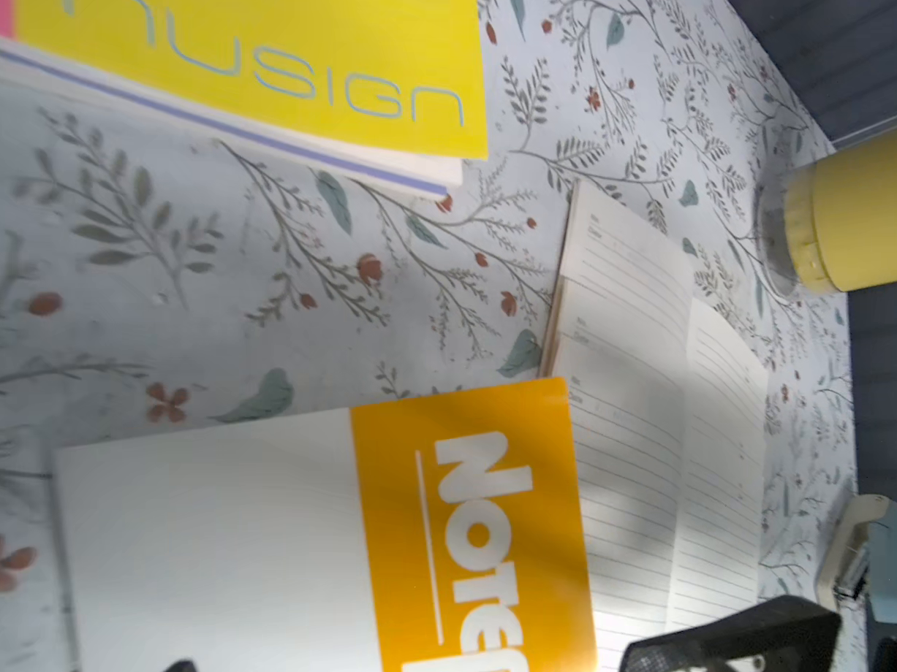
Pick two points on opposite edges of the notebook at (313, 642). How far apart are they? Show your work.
Real size ~ 13.8 cm
Opposite edges: (82, 668), (590, 611)
Size in the image = sqrt((590 - 82)**2 + (668 - 611)**2) = 511 px
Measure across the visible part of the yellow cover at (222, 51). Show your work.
Real size ~ 14.0 cm
Opposite edges: (12, 40), (481, 66)
Size in the image = sqrt((481 - 12)**2 + (66 - 40)**2) = 470 px
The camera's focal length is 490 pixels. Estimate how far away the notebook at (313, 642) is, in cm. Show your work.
Distance from the camera = focal length * real size / size in the image = 490 * 13.8 / 511 = 13.2 cm
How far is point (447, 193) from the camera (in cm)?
22.5
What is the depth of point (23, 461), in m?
0.13
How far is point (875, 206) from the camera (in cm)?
37.2
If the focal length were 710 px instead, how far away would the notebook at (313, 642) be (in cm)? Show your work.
Distance from the camera = focal length * real size / size in the image = 710 * 13.8 / 511 = 19.2 cm
